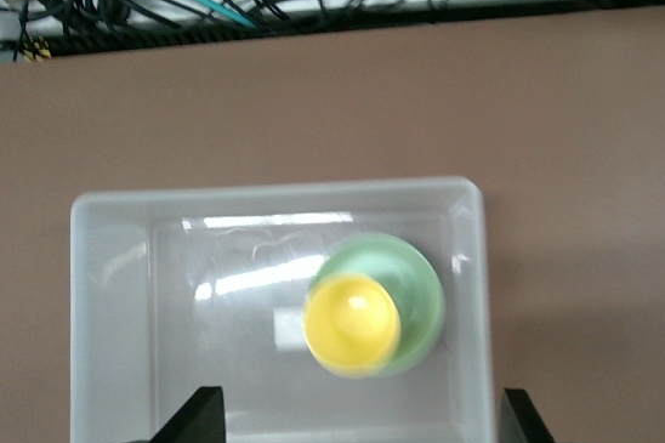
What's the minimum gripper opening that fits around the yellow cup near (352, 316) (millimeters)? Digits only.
73
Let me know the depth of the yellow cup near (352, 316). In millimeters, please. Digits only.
364
